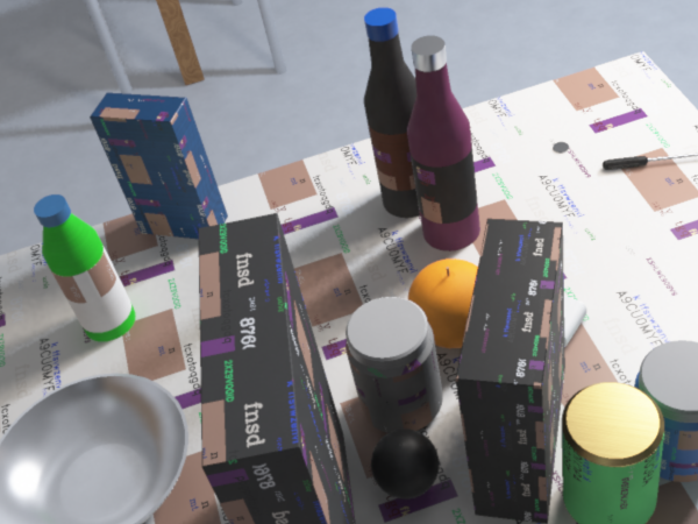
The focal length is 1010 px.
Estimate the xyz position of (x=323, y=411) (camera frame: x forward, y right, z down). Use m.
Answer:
(0.749, -0.019, 0.111)

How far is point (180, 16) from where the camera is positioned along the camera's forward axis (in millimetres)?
2456

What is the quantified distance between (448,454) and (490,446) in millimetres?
130

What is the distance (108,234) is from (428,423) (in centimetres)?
45.4

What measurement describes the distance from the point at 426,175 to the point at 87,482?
418 mm

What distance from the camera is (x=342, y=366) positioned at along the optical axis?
94.8cm

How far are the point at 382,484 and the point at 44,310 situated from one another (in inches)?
17.55

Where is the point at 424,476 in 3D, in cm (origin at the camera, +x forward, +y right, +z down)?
(80.7, 6.0, 17.3)

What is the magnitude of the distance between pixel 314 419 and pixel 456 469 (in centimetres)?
22.6

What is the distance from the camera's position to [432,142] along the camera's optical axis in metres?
0.927

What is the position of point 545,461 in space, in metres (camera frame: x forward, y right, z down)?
(0.736, 0.144, 0.147)

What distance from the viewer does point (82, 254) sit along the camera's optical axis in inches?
36.96

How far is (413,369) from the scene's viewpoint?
821mm

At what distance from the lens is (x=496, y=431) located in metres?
0.722

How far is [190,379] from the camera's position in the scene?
3.177 feet

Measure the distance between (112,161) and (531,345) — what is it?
53.5 cm

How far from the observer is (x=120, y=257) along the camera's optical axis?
43.36 inches

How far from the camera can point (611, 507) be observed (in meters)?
0.751
